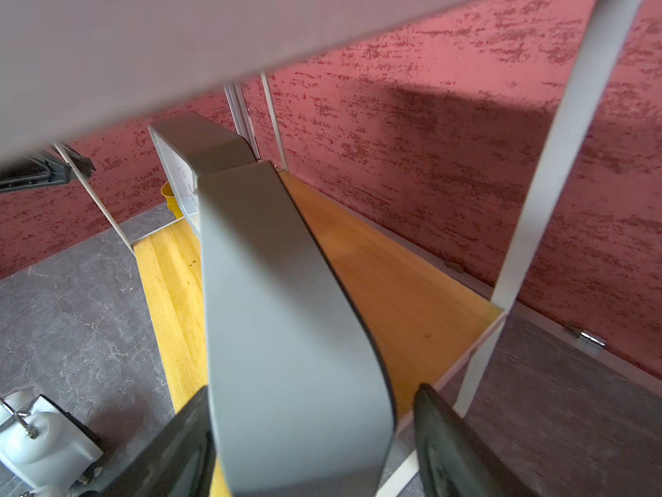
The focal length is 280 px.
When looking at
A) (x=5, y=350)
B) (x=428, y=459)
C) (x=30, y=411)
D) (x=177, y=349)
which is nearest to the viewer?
(x=428, y=459)

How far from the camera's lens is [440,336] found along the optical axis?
0.598 feet

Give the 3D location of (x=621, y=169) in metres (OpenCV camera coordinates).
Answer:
(0.254, -0.065, 0.263)

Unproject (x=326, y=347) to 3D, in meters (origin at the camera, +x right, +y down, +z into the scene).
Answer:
(-0.002, 0.024, 0.073)

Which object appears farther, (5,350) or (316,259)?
(5,350)

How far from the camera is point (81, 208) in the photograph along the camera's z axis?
0.616 metres

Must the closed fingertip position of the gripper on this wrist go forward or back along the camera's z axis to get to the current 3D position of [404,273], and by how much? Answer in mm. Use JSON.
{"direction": "forward", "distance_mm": 126}

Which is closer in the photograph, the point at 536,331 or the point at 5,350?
the point at 536,331

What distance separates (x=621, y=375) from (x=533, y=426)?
113 mm

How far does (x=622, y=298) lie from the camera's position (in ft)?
1.030

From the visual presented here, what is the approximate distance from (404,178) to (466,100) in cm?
14.2

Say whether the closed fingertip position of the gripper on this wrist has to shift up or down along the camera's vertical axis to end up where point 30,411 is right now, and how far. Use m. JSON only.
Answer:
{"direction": "down", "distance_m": 0.092}

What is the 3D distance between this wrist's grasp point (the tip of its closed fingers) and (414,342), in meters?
0.103

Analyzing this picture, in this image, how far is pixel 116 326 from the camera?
419mm

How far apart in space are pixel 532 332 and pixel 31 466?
0.516 m

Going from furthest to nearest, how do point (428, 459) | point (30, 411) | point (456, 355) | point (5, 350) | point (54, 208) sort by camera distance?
point (54, 208) → point (5, 350) → point (30, 411) → point (456, 355) → point (428, 459)

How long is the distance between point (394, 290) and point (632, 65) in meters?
0.243

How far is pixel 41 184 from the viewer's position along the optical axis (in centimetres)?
23.3

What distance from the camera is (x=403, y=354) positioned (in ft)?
0.577

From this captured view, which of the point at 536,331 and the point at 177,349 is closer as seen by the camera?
the point at 177,349

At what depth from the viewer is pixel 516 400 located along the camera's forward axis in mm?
303

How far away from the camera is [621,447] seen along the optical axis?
0.270 metres

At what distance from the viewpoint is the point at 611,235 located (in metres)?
0.293

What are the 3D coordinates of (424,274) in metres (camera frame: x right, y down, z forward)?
(0.070, 0.018, 0.219)

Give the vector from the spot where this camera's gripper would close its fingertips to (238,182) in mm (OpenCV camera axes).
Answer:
(-40, -80, 41)

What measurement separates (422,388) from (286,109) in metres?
0.627

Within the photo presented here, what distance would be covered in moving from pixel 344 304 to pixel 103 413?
16.34 inches
